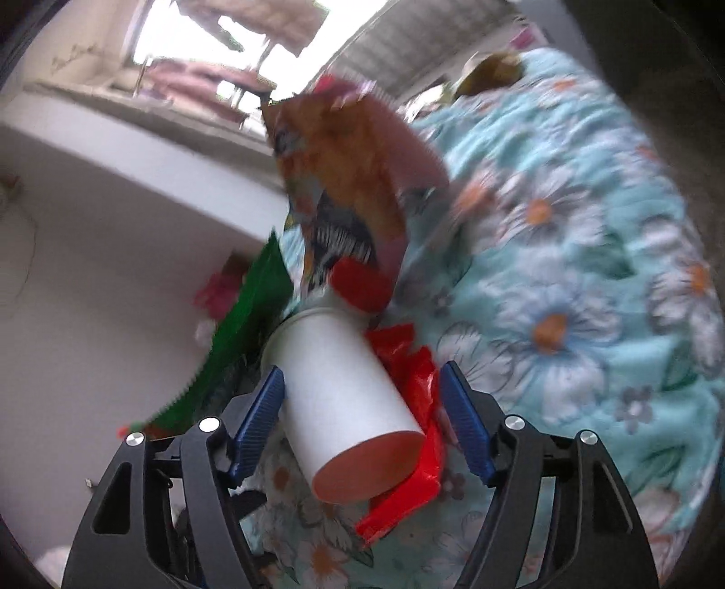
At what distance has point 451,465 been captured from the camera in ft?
0.376

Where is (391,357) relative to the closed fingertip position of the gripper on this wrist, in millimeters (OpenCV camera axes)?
(17, -5, 24)

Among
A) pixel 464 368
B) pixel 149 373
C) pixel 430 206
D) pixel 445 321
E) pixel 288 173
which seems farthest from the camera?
pixel 149 373

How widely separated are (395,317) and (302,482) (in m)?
0.161

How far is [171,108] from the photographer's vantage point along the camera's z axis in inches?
37.42

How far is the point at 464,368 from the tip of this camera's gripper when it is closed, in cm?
5.2

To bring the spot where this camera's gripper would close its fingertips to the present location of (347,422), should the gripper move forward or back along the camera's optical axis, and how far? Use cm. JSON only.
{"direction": "back", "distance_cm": 3.2}

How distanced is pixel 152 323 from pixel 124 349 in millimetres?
224

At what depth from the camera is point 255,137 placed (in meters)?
1.251

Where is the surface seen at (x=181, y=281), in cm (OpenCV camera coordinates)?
(-93.8, -10.1, 125.1)

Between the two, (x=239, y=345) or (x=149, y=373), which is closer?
(x=239, y=345)

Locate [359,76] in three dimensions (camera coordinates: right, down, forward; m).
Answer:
(-0.004, -1.669, 1.594)

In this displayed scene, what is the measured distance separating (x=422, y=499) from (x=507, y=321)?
9.0cm

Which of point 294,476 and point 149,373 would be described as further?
point 149,373

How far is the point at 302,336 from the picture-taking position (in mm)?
144

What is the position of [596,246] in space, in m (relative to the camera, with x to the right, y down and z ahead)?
(0.108, -0.025, 0.092)

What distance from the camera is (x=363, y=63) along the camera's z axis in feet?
4.894

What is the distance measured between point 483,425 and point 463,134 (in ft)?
0.710

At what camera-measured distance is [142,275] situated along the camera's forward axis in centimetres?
116.2

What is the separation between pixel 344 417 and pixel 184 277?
1.476m

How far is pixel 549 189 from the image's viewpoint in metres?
0.119

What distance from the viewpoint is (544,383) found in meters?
0.096

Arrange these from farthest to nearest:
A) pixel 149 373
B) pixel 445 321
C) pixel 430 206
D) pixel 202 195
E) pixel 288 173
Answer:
pixel 149 373, pixel 202 195, pixel 288 173, pixel 430 206, pixel 445 321

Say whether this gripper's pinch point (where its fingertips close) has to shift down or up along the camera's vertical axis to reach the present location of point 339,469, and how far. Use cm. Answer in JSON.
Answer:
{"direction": "down", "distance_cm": 2.8}

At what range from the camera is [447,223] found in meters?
0.174

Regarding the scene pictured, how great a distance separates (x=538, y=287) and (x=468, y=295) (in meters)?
0.042
